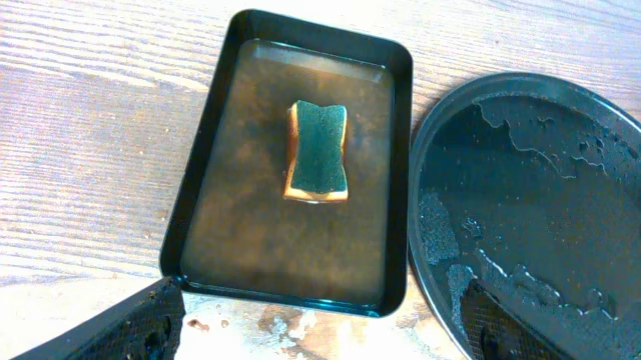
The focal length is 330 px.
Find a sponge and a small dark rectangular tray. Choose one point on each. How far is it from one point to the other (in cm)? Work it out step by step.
Sponge: pixel (316, 179), depth ≈ 28.0 cm
Small dark rectangular tray: pixel (287, 31), depth ≈ 33.3 cm
Difference in the image plane ≈ 15.5 cm
Depth difference = 33.3 − 28.0 = 5.3 cm
Total distance = √(difference in the image plane² + depth difference²) = √(15.5² + 5.3²) = 16.4 cm
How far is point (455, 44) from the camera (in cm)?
40.5
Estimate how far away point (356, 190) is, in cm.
31.2
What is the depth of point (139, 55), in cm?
32.5
